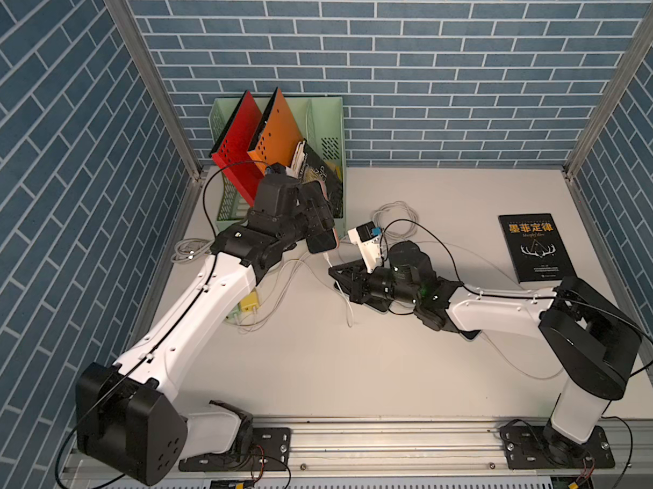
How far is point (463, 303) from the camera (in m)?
0.624
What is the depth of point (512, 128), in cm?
115.5
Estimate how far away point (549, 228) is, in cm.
107.8
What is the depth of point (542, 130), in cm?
116.7
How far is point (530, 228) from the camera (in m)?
1.075
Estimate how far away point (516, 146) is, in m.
1.218
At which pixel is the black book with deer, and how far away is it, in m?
(538, 233), 1.062 m
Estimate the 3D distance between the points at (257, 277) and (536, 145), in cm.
97.7
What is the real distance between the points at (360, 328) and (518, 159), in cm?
74.0
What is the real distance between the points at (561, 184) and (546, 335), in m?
0.851
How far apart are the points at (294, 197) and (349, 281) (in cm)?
26.1
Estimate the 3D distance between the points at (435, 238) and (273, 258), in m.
0.365
